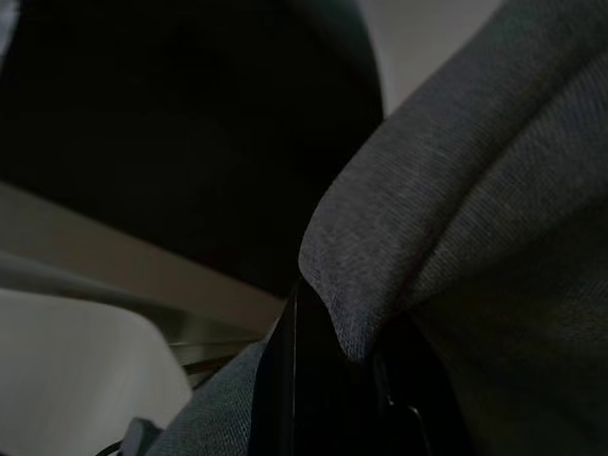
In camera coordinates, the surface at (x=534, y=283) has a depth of 9 cm.
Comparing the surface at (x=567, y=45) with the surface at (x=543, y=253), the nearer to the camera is the surface at (x=567, y=45).
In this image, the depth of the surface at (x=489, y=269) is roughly 8 cm.
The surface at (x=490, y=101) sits 7 cm from the camera.
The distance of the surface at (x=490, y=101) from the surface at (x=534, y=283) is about 5 cm.
